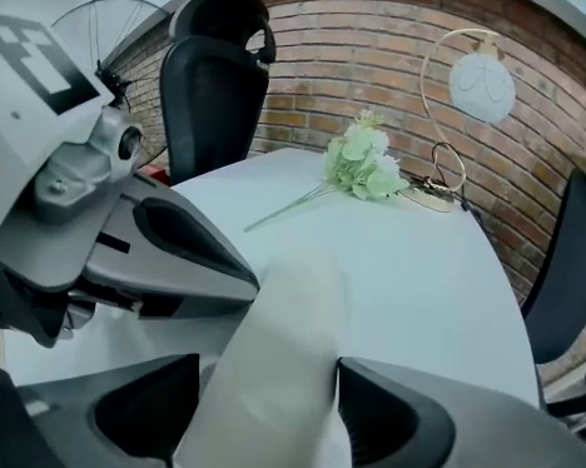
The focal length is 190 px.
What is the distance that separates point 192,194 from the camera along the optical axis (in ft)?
0.98

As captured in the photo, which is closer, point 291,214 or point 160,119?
point 291,214

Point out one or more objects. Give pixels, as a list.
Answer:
- glasses case (283,324)

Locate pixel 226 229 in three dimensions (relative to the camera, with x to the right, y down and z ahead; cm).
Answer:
(-8.1, -0.7, 22.3)

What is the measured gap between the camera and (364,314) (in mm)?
148

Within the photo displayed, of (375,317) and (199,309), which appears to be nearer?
(199,309)

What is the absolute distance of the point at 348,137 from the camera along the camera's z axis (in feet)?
1.12

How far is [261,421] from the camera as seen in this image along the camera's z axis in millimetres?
63

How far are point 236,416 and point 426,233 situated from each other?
0.34 metres

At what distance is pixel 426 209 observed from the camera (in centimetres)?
37.2

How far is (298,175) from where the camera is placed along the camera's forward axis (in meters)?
0.42

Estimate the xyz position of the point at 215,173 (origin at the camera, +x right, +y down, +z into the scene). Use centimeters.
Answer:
(-16.5, -13.7, 39.6)

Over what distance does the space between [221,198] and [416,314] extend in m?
0.30

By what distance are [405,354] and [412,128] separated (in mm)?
645

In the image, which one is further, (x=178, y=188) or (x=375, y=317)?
(x=178, y=188)

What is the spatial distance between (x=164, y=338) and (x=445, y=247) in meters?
0.37

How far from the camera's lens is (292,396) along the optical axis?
0.07 metres

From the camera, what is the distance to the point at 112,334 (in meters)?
0.10
